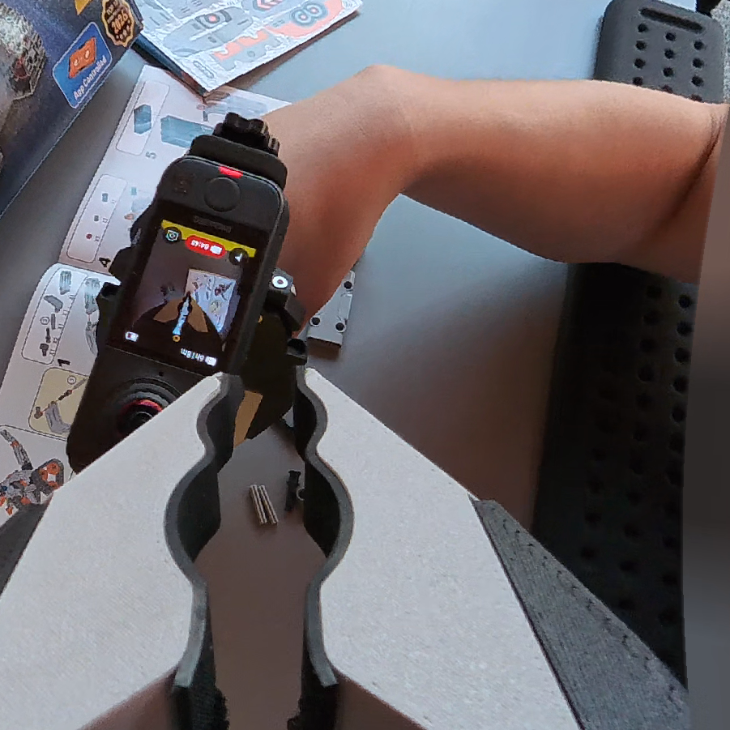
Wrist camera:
What distance separates the spot at (190,84) from the camera (inches)? 19.3 inches.
How much farther into the scene does the spot at (470,390) lie than the spot at (562,573) (inches)? 13.7 inches.
What distance separates the spot at (455,344) from the spot at (190,200) (inches)? 10.4 inches.
